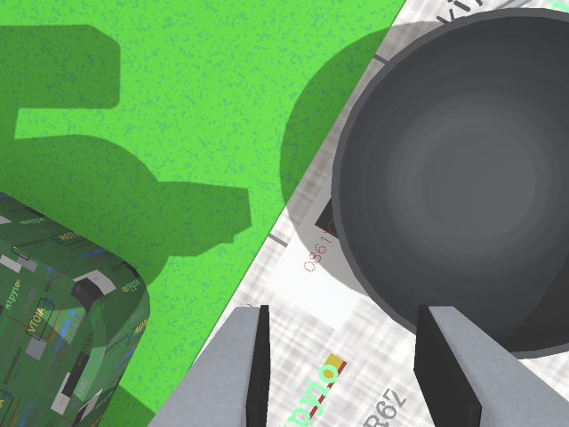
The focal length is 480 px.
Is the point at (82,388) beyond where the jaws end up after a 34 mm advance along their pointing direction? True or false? true
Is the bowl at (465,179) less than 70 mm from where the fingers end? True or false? false
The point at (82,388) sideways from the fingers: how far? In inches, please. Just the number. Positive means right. -4.1
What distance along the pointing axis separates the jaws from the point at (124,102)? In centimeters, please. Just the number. 14.9
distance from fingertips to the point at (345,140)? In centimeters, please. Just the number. 9.2
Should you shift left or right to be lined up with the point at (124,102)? left
